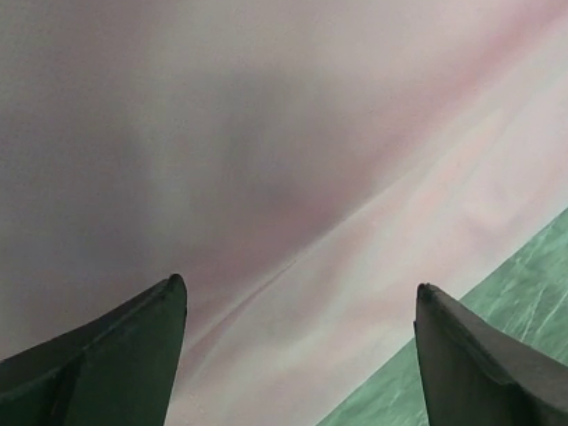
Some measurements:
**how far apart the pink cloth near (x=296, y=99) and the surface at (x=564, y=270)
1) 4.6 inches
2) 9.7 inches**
2) 9.7 inches

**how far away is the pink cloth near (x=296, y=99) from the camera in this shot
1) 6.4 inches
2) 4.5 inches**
1) 6.4 inches

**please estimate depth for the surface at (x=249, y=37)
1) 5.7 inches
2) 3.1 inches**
1) 5.7 inches

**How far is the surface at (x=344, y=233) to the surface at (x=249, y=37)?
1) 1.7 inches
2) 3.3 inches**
2) 3.3 inches

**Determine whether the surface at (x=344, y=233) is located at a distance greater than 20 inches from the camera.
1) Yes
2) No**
2) No

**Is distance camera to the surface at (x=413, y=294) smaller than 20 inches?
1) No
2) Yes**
2) Yes

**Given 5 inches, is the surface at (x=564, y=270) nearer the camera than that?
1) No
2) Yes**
1) No

